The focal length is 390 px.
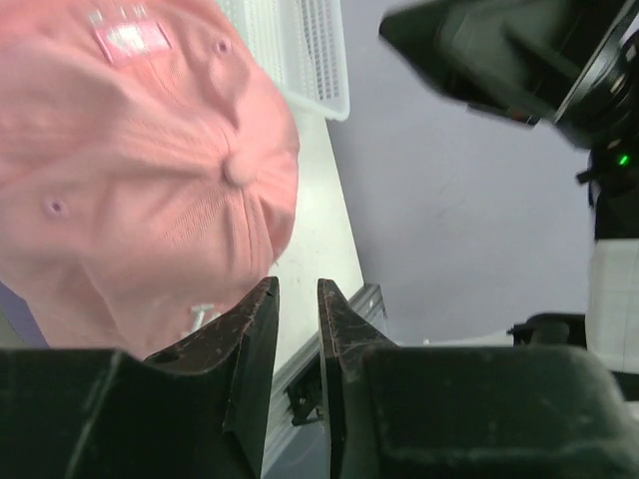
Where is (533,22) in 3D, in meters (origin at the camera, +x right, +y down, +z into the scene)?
(0.105, -0.105, 0.184)

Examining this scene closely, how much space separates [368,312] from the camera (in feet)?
2.917

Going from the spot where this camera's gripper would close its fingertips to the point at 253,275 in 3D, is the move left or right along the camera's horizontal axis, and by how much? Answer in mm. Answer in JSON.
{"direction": "left", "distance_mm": 23}

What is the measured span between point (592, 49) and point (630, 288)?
25.1cm

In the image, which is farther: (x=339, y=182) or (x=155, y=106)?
(x=339, y=182)

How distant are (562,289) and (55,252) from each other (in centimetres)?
83.0

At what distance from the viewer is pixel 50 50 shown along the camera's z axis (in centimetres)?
13.7

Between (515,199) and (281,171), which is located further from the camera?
(515,199)

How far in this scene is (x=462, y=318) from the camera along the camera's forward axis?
857 mm

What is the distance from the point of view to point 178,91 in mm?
163

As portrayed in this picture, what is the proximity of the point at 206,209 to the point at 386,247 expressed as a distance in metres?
0.764

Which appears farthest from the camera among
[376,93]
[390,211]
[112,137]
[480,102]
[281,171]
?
[390,211]

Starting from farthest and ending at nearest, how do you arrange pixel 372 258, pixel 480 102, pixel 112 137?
1. pixel 372 258
2. pixel 480 102
3. pixel 112 137

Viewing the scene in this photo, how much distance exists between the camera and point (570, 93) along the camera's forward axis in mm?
197

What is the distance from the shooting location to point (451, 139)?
0.755 metres

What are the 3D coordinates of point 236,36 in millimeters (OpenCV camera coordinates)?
(-38, -102, 193)

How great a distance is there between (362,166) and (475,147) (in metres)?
0.231

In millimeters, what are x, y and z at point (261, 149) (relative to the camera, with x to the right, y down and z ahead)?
(-22, -40, 168)

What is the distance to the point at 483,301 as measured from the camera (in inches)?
32.36

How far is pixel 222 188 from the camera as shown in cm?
15.8

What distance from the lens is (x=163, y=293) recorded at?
175 millimetres

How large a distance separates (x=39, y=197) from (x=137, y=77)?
0.059 metres

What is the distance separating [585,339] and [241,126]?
45.9 cm

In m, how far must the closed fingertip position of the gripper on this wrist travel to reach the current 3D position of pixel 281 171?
0.058

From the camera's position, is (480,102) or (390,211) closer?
(480,102)

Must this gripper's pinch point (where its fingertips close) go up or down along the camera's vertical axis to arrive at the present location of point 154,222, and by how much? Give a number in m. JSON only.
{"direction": "up", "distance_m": 0.025}

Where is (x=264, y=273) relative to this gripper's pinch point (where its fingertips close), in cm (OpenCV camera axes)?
(-1.8, -0.2, 4.2)
